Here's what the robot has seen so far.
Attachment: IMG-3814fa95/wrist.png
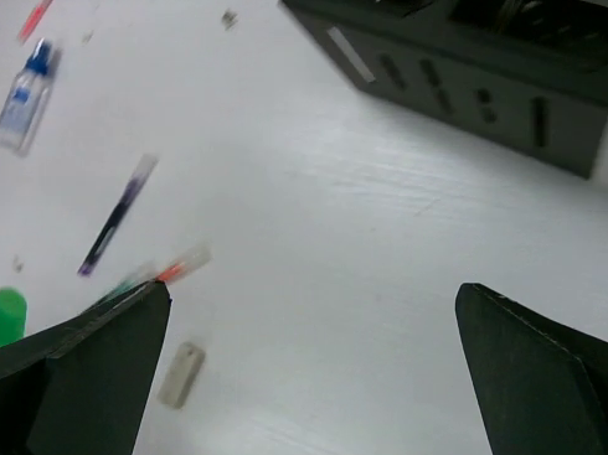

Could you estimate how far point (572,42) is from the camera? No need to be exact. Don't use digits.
Thirty-one centimetres.

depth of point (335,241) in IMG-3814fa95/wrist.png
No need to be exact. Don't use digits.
Thirty-eight centimetres.

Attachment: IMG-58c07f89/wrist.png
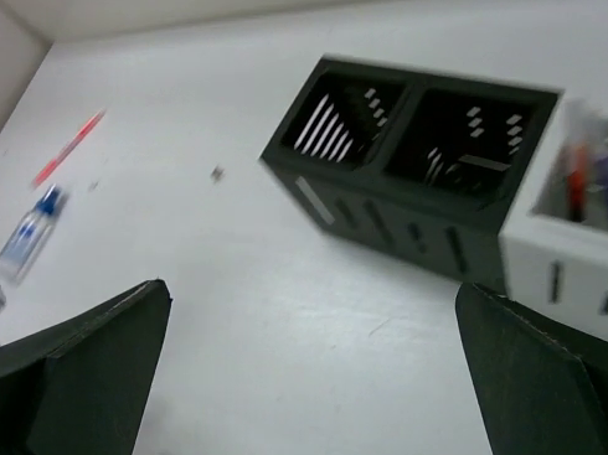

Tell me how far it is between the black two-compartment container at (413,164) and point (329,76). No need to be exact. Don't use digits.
Ten centimetres.

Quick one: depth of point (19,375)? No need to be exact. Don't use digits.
Eight centimetres.

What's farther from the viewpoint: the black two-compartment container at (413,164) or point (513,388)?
The black two-compartment container at (413,164).

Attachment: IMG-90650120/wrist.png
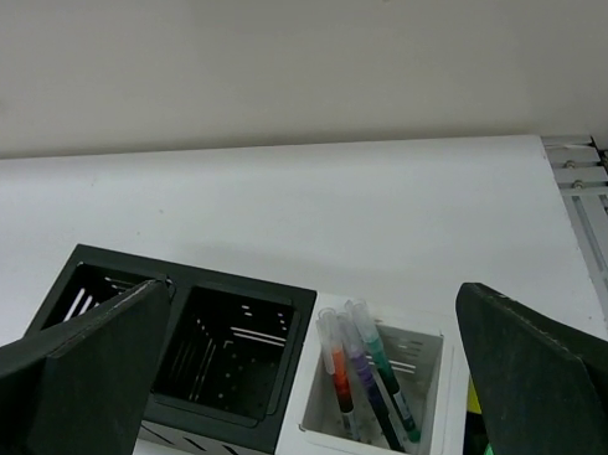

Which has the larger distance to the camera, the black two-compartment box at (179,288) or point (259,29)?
Point (259,29).

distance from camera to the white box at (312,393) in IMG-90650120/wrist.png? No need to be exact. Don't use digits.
Thirty centimetres.

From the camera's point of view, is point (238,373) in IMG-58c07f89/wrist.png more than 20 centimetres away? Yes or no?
Yes.

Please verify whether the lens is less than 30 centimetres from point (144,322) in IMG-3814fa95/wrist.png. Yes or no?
Yes.

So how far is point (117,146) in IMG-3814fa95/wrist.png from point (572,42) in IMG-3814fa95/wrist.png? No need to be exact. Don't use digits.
Forty-two centimetres.

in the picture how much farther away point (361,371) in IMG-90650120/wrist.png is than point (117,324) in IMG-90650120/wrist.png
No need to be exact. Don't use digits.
Twenty centimetres.

